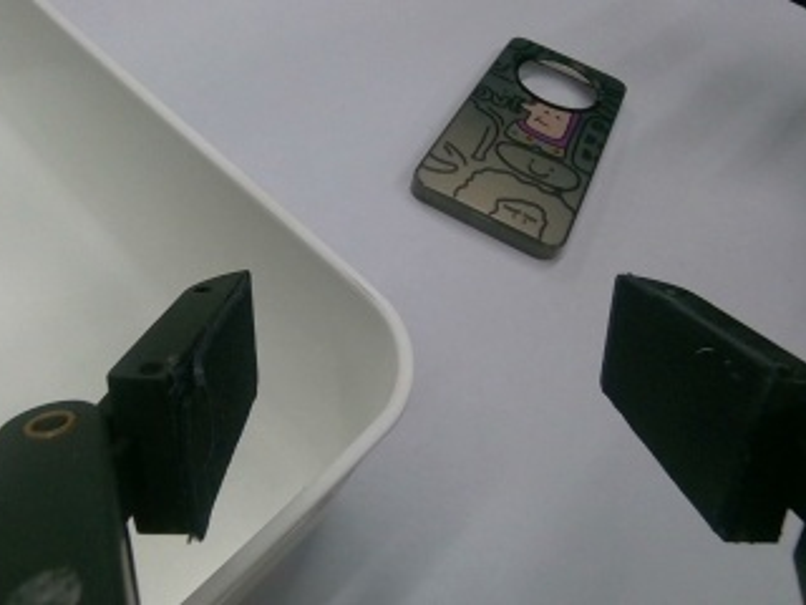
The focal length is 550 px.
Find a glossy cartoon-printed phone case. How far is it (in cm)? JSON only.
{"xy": [502, 175], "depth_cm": 27.1}
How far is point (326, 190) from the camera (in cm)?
26.2
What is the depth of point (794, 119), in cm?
36.5
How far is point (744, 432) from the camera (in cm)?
7.1
